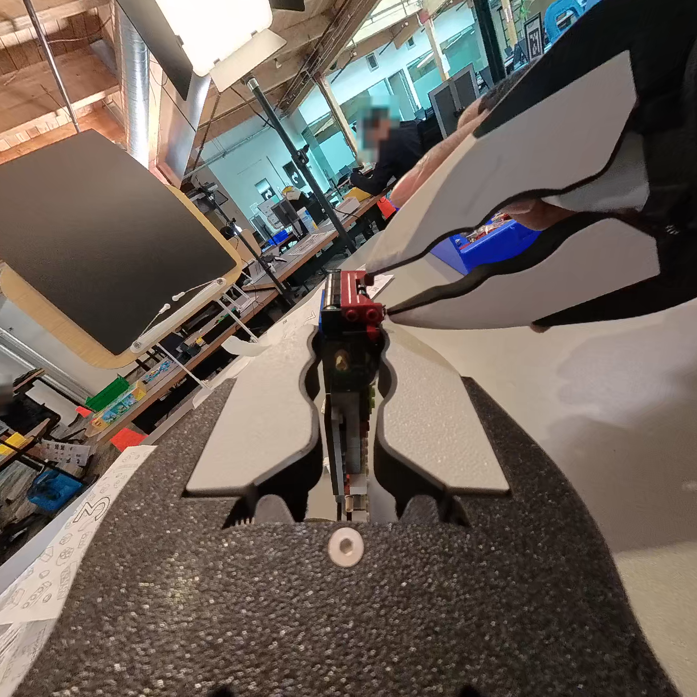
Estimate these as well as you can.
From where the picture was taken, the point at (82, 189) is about 21.7 inches away.
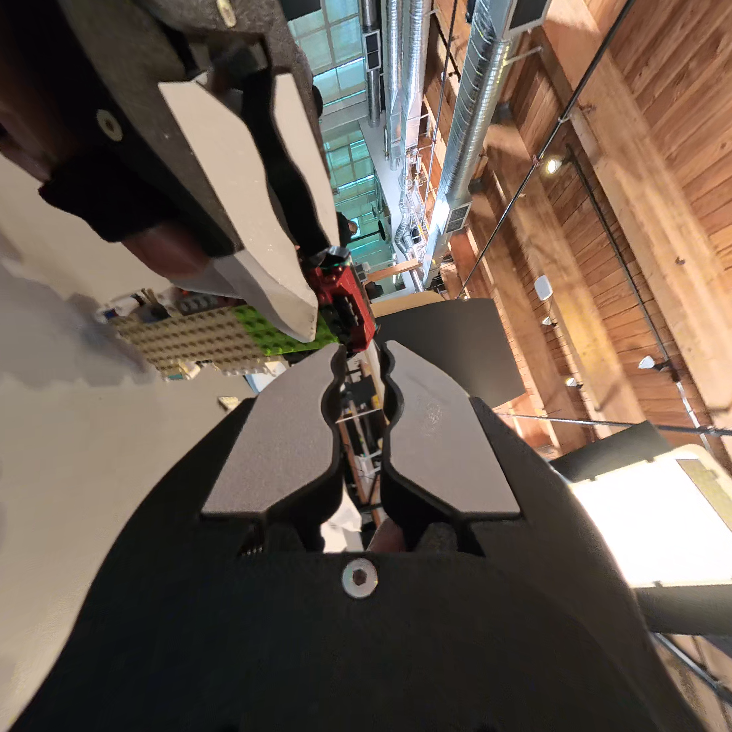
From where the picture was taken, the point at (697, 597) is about 20.8 inches away.
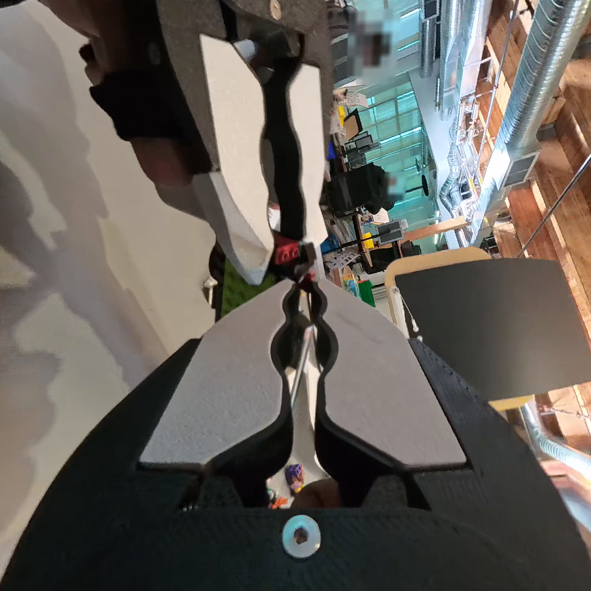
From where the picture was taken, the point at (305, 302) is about 12.7 inches away.
